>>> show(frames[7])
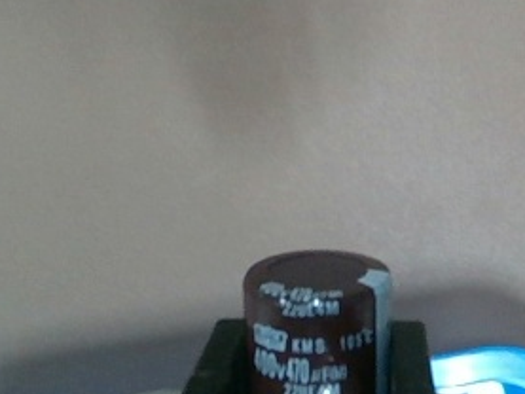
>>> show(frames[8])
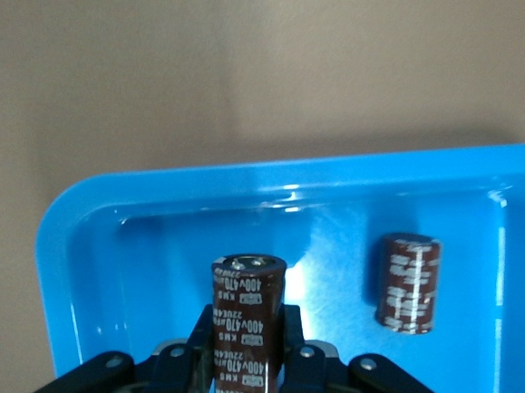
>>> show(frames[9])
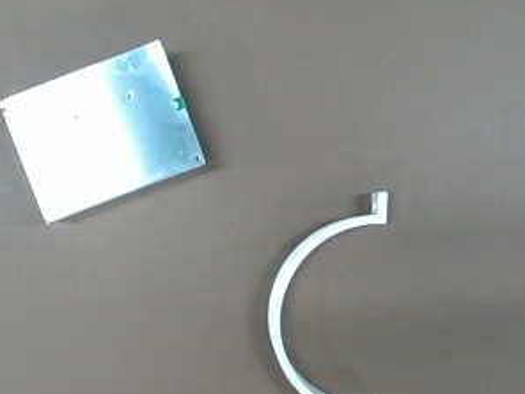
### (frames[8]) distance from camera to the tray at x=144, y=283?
184mm

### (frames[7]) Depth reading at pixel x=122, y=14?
259mm

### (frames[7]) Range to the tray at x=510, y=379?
260mm

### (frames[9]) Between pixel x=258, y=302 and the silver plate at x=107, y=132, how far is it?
182mm

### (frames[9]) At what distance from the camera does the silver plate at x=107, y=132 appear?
510mm

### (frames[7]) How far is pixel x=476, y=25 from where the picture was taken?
251mm

